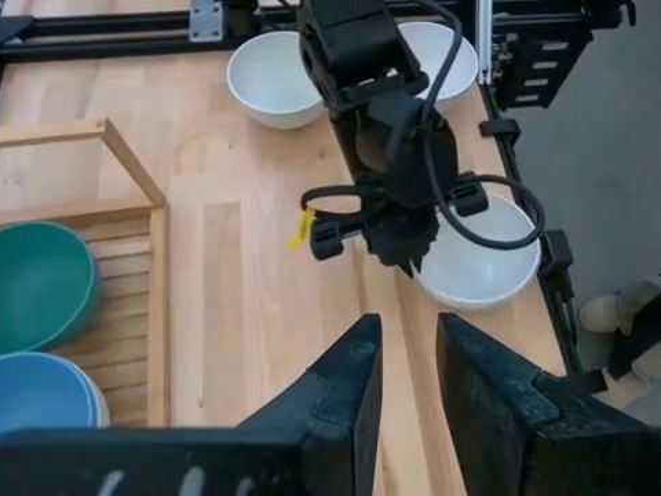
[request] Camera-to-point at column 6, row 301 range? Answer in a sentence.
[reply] It's about 53.1 cm away.
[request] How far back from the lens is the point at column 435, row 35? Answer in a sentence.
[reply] That's 65.0 cm.
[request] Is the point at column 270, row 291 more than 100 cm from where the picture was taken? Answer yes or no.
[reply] no
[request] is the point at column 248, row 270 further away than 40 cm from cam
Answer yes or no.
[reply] yes
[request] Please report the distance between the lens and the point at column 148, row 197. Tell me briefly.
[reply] Around 56.9 cm.
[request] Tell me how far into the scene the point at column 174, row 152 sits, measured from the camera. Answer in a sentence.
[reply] The point at column 174, row 152 sits about 65.2 cm away.
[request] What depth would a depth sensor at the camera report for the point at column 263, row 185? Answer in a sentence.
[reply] The camera is 62.4 cm from the point at column 263, row 185.
